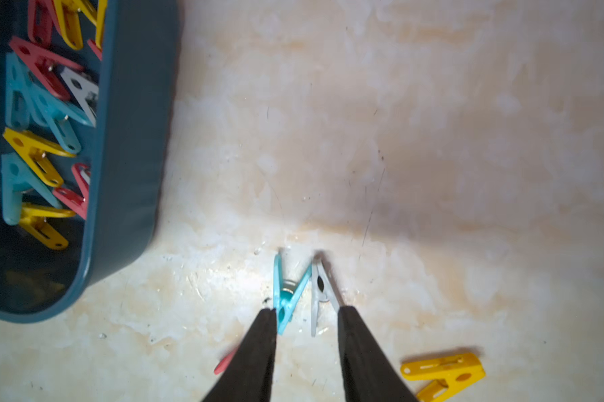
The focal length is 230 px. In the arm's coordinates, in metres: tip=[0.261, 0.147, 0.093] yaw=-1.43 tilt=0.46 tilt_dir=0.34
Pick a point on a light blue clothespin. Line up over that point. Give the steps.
Light blue clothespin: pixel (287, 295)
Going straight down, the gripper lands at: (319, 269)
Offset right in the picture ≈ -0.025 m
Offset up in the picture ≈ -0.020 m
Picture right, in the arm's axes = (cos(yaw), sin(yaw)) = (cos(-1.43), sin(-1.43)) = (0.140, -0.990)
Picture up, in the arm's axes = (-sin(yaw), cos(yaw)) = (0.990, 0.140)
Move = offset right * picture right + offset up * picture up = -0.025 * (0.140, -0.990) + (-0.020) * (0.990, 0.140) = (-0.023, 0.022) m
New position = tip + move = (0.261, 0.147) + (-0.023, 0.022) = (0.238, 0.169) m
Distance to move = sqrt((-0.023)^2 + 0.022^2) = 0.032 m
Already lined up (within 0.02 m)? 0.032 >= 0.02, so no
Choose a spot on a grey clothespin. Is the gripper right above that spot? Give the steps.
Grey clothespin: pixel (323, 292)
Going straight down, the gripper lands at: (319, 269)
Offset right in the picture ≈ 0.004 m
Offset up in the picture ≈ -0.018 m
Picture right, in the arm's axes = (cos(yaw), sin(yaw)) = (cos(-1.43), sin(-1.43)) = (0.140, -0.990)
Picture up, in the arm's axes = (-sin(yaw), cos(yaw)) = (0.990, 0.140)
Move = offset right * picture right + offset up * picture up = 0.004 * (0.140, -0.990) + (-0.018) * (0.990, 0.140) = (-0.017, -0.006) m
New position = tip + move = (0.261, 0.147) + (-0.017, -0.006) = (0.244, 0.141) m
Distance to move = sqrt((-0.017)^2 + (-0.006)^2) = 0.018 m
Lined up (within 0.02 m)? 0.018 < 0.02, so yes
